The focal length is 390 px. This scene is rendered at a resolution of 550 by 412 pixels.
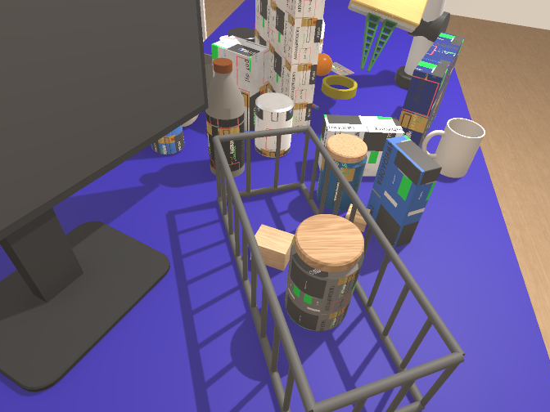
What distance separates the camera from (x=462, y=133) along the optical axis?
30.61 inches

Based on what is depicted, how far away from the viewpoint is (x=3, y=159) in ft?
1.280

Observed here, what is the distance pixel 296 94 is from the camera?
0.792 meters

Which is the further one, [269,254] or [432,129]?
[432,129]

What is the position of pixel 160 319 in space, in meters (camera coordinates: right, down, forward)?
(-0.147, 0.148, 0.518)

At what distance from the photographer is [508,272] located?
59.4 centimetres

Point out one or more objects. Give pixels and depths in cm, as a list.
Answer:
- monitor (42, 144): 41.7 cm
- can (273, 117): 72.2 cm
- jar (322, 270): 42.4 cm
- box (429, 87): 68.7 cm

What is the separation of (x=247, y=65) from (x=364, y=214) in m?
0.423

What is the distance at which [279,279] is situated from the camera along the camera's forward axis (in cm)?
57.0

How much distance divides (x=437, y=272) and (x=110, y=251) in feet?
1.631

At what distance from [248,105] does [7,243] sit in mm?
501

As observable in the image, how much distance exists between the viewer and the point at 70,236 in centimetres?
60.2

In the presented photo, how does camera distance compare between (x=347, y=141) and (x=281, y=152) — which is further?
(x=281, y=152)

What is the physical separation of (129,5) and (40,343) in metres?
0.403

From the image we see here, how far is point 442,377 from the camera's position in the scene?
383 mm

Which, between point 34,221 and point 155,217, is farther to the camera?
point 155,217

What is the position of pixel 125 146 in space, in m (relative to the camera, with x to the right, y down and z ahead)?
(-0.191, -0.077, 0.517)

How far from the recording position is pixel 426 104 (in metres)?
0.708
